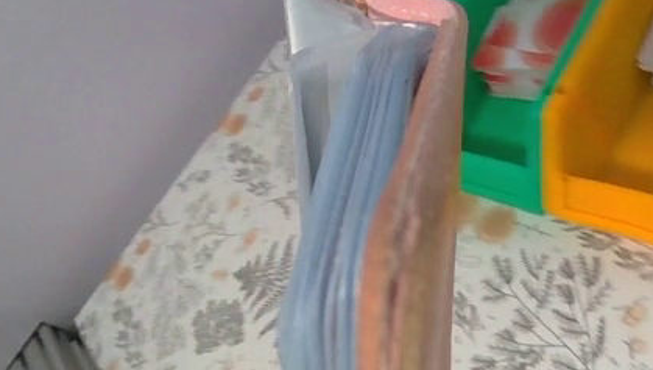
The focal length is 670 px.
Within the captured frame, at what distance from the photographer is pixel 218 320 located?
0.594m

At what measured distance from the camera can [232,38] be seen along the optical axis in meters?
0.782

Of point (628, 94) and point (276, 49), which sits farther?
point (276, 49)

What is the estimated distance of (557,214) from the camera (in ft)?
1.300

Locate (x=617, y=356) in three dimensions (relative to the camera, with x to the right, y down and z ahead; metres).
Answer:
(0.166, 0.097, 0.362)

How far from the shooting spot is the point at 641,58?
40.7 centimetres

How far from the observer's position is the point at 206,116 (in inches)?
31.35

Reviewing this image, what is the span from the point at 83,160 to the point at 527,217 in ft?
1.615

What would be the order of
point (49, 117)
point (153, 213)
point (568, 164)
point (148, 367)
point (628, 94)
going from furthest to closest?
point (153, 213)
point (49, 117)
point (148, 367)
point (628, 94)
point (568, 164)

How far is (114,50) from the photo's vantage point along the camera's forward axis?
2.352 feet

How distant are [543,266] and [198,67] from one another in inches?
19.06

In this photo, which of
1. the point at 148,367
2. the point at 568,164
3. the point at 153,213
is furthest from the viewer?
the point at 153,213

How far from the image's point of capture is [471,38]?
49.4 cm

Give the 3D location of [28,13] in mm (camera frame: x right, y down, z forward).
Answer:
(-278, -159, 663)

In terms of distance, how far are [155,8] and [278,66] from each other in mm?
138

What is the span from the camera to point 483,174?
0.436 metres

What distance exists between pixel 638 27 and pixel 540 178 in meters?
0.112

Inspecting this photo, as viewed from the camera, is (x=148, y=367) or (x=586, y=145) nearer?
(x=586, y=145)

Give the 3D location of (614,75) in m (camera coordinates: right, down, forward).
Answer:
(0.176, -0.066, 0.403)

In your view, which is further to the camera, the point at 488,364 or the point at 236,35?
the point at 236,35

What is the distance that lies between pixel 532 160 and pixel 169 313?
15.55 inches

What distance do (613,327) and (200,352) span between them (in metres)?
0.358

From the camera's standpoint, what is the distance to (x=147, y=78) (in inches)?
29.33
